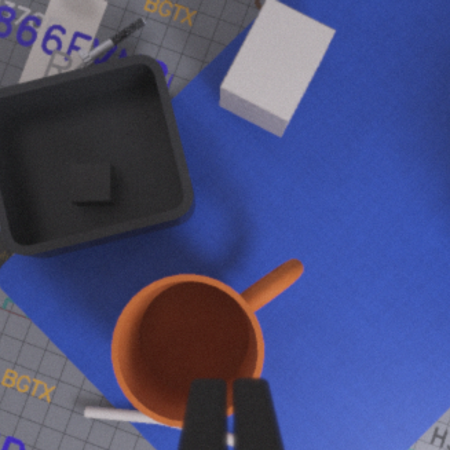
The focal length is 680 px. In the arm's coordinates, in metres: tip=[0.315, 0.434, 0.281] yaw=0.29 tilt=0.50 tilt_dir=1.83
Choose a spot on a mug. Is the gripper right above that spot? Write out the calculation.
Mug: pixel (191, 339)
Spot straight below the gripper: (220, 324)
Offset right in the picture ≈ -0.017 m
Offset up in the picture ≈ -0.008 m
Picture right, in the arm's axes = (cos(yaw), sin(yaw)) = (cos(0.29), sin(0.29)) = (0.958, 0.286)
Picture up, in the arm's axes = (-sin(yaw), cos(yaw)) = (-0.286, 0.958)
Move = offset right · picture right + offset up · picture up = -0.017 · (0.958, 0.286) + (-0.008) · (-0.286, 0.958) = (-0.014, -0.013) m
Goal = tip + move = (0.315, 0.434) + (-0.014, -0.013) = (0.301, 0.421) m
Length of the move = √((-0.014)² + (-0.013)²) = 0.019 m
Lined up (within 0.02 m)? 0.019 < 0.02, so yes
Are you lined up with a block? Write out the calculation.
Block: pixel (274, 66)
Spot straight below the gripper: (220, 324)
Offset right in the picture ≈ 0.032 m
Offset up in the picture ≈ 0.144 m
Picture right, in the arm's axes = (cos(yaw), sin(yaw)) = (cos(0.29), sin(0.29)) = (0.958, 0.286)
Picture up, in the arm's axes = (-sin(yaw), cos(yaw)) = (-0.286, 0.958)
Move = offset right · picture right + offset up · picture up = 0.032 · (0.958, 0.286) + 0.144 · (-0.286, 0.958) = (-0.011, 0.147) m
Goal = tip + move = (0.315, 0.434) + (-0.011, 0.147) = (0.304, 0.581) m
Length of the move = √((-0.011)² + 0.147²) = 0.147 m
Lined up (within 0.02 m)? 0.147 ≥ 0.02, so no
